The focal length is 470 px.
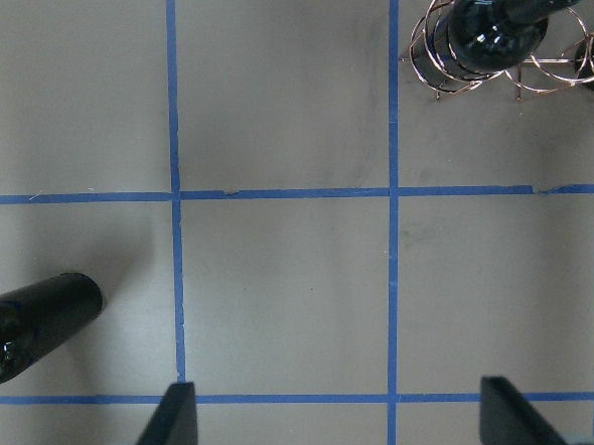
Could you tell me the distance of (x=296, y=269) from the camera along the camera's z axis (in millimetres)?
530

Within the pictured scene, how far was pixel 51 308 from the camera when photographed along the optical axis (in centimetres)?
44.7

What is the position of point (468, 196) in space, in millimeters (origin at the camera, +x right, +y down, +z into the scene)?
(191, -29, 514)

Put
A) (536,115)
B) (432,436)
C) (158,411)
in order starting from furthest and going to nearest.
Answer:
1. (432,436)
2. (536,115)
3. (158,411)

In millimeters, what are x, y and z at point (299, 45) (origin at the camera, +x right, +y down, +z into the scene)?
(3, -193, 504)

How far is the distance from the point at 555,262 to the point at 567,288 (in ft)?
0.110

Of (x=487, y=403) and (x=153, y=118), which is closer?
(x=487, y=403)

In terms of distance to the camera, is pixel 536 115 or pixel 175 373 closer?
pixel 536 115

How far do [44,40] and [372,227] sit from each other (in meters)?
0.418

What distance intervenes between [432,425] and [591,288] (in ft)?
0.785

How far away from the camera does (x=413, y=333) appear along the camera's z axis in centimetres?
53.3

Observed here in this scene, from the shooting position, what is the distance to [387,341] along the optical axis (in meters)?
0.535

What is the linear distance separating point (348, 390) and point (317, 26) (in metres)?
0.411

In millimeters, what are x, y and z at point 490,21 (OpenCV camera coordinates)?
(138, -143, 325)

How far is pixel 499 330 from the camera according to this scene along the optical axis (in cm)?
52.9

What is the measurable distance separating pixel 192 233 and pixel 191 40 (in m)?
0.212

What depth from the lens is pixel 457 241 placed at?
1.706 ft

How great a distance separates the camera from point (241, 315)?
1.766 feet

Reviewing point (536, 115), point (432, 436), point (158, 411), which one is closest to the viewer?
point (158, 411)

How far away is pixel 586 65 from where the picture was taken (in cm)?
47.9

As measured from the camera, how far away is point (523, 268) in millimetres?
520

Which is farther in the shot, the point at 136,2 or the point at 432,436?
the point at 432,436

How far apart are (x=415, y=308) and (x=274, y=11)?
14.37 inches
